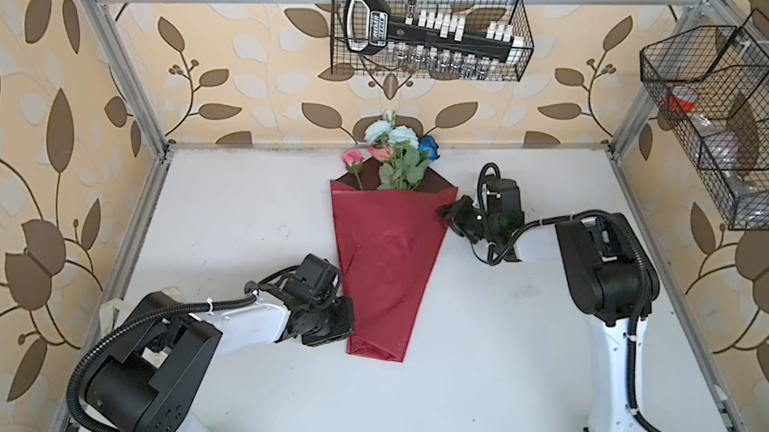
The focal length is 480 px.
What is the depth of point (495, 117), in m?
1.200
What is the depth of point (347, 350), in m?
0.892
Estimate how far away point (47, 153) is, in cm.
84.2
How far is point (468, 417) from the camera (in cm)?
82.3
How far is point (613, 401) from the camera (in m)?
0.633
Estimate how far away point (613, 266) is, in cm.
63.5
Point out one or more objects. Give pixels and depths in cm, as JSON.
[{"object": "black tool in basket", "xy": [370, 26], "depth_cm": 87.7}]
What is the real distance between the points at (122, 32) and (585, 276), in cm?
100.5
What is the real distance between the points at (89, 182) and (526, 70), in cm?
88.5
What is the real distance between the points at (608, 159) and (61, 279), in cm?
125.3
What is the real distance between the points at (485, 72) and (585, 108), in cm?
42.6
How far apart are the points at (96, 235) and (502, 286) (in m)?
0.846
